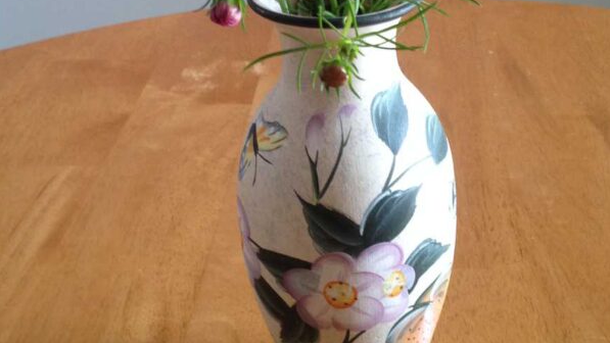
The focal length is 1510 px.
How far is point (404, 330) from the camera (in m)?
0.55
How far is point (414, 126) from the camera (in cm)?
53.9
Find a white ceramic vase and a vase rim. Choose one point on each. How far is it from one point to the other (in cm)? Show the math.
White ceramic vase: at (348, 236), depth ≈ 52.5 cm
Vase rim: at (275, 13), depth ≈ 51.2 cm
Gap in the image plane ≈ 8.1 cm
Depth gap = 52.5 − 51.2 = 1.3 cm
Distance = √(gap in the image plane² + depth gap²) = √(8.1² + 1.3²) = 8.2 cm
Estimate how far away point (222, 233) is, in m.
0.70
